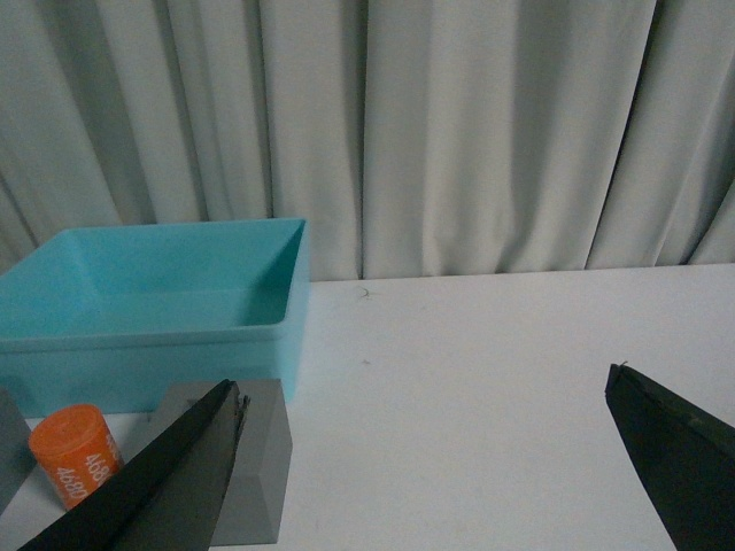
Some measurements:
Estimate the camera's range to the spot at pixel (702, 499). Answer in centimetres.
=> 7.6 centimetres
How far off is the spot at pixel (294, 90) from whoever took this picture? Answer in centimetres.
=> 50.1 centimetres
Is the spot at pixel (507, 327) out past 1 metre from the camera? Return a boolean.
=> false
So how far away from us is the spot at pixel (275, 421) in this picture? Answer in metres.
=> 0.338 metres
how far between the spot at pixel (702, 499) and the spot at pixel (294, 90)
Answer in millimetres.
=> 510 millimetres
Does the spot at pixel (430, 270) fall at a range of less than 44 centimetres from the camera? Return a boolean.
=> false
